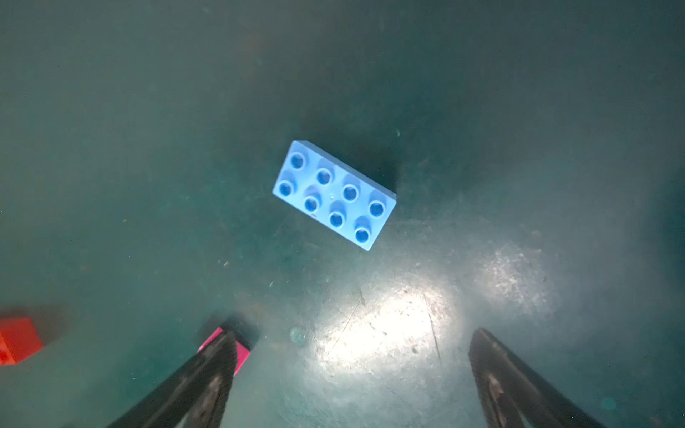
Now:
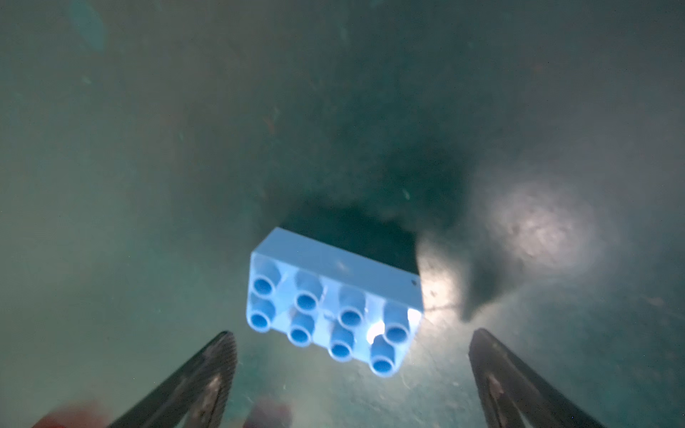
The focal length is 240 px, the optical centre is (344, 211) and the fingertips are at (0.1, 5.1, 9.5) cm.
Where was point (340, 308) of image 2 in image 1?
[343, 186]
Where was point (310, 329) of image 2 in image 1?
[319, 202]
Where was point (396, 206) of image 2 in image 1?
[389, 140]
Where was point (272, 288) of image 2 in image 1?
[302, 164]
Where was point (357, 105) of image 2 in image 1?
[380, 69]
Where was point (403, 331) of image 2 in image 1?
[381, 208]
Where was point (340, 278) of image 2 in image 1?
[346, 169]
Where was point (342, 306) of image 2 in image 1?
[345, 186]
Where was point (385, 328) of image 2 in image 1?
[370, 206]
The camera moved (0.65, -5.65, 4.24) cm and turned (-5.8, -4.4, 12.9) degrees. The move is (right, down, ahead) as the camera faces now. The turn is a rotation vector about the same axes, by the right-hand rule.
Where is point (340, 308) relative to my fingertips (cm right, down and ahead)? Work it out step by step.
In image 1: (343, 186)
Lens distortion: small
Corrected for the turn = (343, 186) rotated by (5.8, 4.4, -12.9) degrees = (353, 160)
Parallax in y = 160 − 308 = -148 px
Pixels from centre = 160 − 211 = -51 px
Depth = (focal length × move down − pixels from centre × move ahead) / parallax = (240 × (-5.65) − (-51) × 4.24) / (-148) = (-1356 − (-216.24)) / (-148) = -1139.76 / (-148) = 7.7 cm
Right of the camera ≈ -0.2 cm
Down from the camera ≈ 2.9 cm
Offset = (right, down, depth) − fingertips = (-0.2, 2.9, 7.7) − (0.1, 5.1, 9.5) = (-0.3, -2.2, -1.8) cm
Between the fingers? no
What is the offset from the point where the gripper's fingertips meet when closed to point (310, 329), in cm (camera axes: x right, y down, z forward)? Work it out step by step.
In image 1: (319, 202)
Lens distortion: small
Corrected for the turn = (319, 202) rotated by (5.8, 4.4, -12.9) degrees = (333, 182)
Parallax in y = 182 − 329 = -147 px
Pixels from centre = 182 − 211 = -29 px
Depth = (focal length × move down − pixels from centre × move ahead) / parallax = (240 × (-5.65) − (-29) × 4.24) / (-147) = (-1356 − (-122.96)) / (-147) = -1233.04 / (-147) = 8.4 cm
Right of the camera ≈ -1.2 cm
Down from the camera ≈ 3.9 cm
Offset = (right, down, depth) − fingertips = (-1.2, 3.9, 8.4) − (0.1, 5.1, 9.5) = (-1.3, -1.2, -1.1) cm
Between the fingers? maybe
